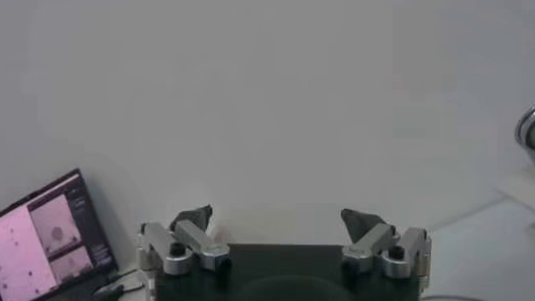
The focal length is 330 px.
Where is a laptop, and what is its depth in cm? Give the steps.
Position in the image: (36, 242)
Edges: (21, 199), (63, 288)
Span in pixels = √((63 − 21)² + (288 − 199)²) = 98 px
True span ≈ 24.0 cm
Depth = focal length × true span / span in pixels = 330 × 24.0 / 98 = 80.8 cm
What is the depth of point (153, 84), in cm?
72.8
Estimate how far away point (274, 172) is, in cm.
71.4
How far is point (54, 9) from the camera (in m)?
0.738
